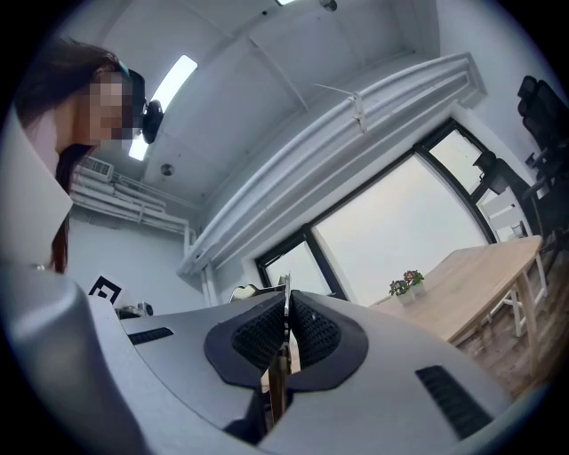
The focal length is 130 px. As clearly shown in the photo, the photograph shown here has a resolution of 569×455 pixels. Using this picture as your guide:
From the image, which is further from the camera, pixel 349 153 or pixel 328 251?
pixel 328 251

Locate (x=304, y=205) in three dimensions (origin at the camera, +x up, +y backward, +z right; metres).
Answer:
(0.215, -1.425, 0.181)

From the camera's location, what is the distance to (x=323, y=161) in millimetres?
1183

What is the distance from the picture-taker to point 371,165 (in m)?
1.144

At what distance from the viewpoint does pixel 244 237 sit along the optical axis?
1809 mm

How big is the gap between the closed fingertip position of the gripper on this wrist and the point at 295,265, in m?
1.630

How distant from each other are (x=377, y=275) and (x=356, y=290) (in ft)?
0.899

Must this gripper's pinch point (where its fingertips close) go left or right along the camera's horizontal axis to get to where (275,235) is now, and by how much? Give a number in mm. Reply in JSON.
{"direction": "left", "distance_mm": 143}

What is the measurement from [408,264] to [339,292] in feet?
2.473

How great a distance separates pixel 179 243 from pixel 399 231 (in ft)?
10.971

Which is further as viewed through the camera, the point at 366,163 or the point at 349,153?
the point at 349,153

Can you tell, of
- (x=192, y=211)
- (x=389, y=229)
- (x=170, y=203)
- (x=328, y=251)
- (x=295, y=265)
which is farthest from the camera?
(x=192, y=211)

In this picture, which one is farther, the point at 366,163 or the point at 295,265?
the point at 295,265

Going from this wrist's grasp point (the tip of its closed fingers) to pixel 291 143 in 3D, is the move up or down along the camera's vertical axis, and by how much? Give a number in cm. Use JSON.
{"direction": "up", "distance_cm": 70.3}

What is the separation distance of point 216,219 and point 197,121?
4.857ft

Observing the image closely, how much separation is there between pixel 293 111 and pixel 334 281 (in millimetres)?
2439

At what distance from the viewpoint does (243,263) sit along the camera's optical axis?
1.758 meters

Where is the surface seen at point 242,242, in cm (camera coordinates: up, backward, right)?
(-23.5, -184.0, -64.5)

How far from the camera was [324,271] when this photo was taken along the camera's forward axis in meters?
1.371

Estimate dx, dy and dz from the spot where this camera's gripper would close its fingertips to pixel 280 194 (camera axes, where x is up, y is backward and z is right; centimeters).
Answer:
(36.9, -121.2, -6.5)

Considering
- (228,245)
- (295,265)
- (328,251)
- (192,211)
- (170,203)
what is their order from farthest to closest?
(192,211), (170,203), (228,245), (295,265), (328,251)

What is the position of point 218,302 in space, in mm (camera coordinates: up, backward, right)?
(-1154, -1715, -1039)

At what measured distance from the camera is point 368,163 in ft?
3.686

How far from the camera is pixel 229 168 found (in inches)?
86.46

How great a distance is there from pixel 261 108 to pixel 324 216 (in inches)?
70.19

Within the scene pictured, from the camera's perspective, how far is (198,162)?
1.877 metres

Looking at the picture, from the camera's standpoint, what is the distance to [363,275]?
1.249 meters
